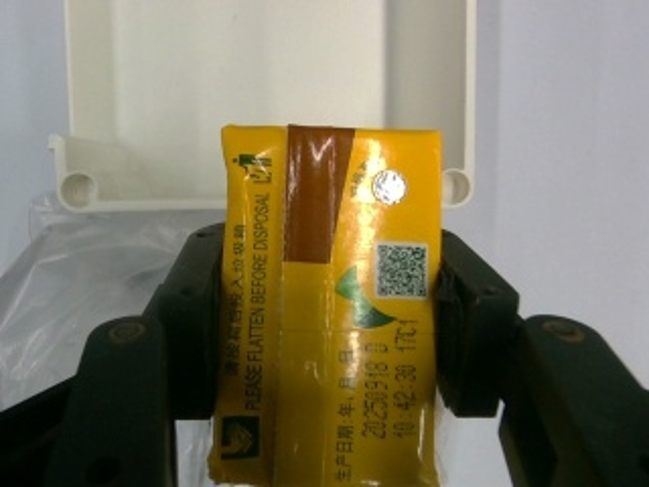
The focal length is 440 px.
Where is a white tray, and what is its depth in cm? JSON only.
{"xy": [185, 67], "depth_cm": 27.3}
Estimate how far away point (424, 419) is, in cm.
8.3
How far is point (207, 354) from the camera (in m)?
0.075
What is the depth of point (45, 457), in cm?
6.2
